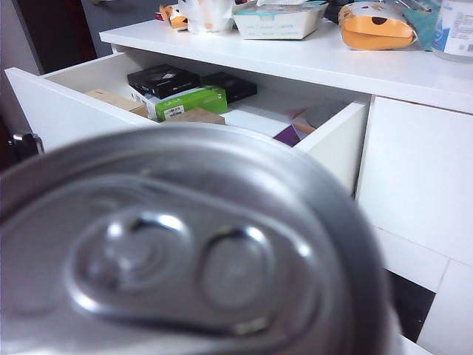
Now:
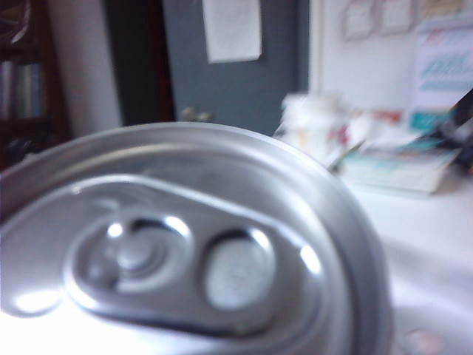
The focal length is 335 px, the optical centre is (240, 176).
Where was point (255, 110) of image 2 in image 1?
out of view
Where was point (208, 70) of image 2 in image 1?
out of view
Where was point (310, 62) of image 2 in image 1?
out of view
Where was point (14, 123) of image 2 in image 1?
out of view
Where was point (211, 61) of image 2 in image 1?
out of view
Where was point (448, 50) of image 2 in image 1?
out of view
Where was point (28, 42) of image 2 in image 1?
out of view
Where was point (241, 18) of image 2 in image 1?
out of view
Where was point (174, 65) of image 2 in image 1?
out of view
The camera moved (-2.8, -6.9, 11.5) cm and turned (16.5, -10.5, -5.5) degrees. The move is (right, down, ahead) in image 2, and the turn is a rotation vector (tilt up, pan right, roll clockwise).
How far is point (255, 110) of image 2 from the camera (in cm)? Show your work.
Same point in image 1: out of view, so can't triangulate
Estimated depth ≈ 134.7 cm
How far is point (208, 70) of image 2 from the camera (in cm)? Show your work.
Same point in image 1: out of view, so can't triangulate
Estimated depth ≈ 135.5 cm
